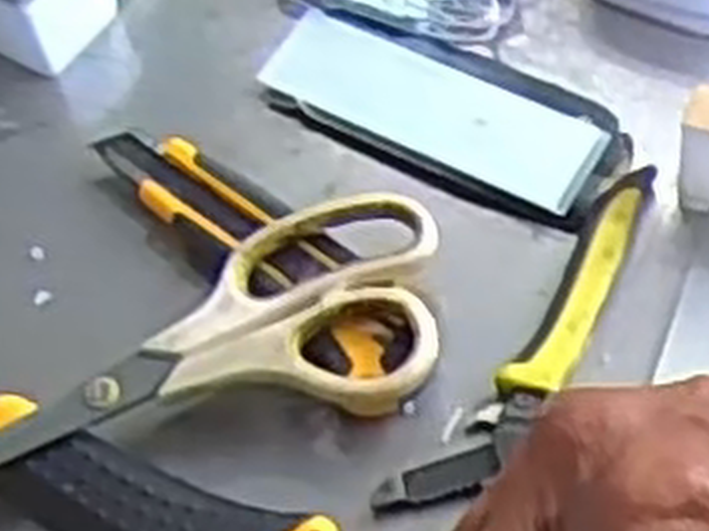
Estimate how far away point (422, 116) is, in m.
0.585
